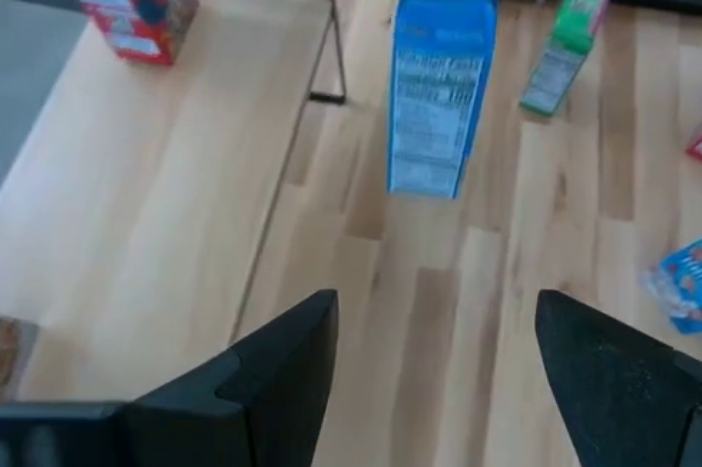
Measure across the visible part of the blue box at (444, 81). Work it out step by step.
Actual size: about 4.0 cm
Edges: (391, 76), (485, 85)
Size in the image = sqrt((485 - 391)^2 + (85 - 76)^2) = 94 px
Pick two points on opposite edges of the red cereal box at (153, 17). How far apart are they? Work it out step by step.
Actual size: about 7.5 cm
Edges: (90, 17), (192, 17)
Size in the image = 192 - 90 = 102 px
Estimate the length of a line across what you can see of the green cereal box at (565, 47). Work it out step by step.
Actual size: about 4.0 cm
Edges: (548, 40), (587, 56)
Size in the image = sqrt((587 - 548)^2 + (56 - 40)^2) = 42 px
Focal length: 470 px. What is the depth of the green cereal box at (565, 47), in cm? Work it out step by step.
Depth = focal length * actual size / size in the image = 470 * 4.0 / 42 = 44.8 cm
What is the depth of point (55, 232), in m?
0.324
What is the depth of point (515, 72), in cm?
56.1
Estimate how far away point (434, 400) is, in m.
0.434
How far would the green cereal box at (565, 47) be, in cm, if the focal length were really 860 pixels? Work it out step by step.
Depth = focal length * actual size / size in the image = 860 * 4.0 / 42 = 81.9 cm
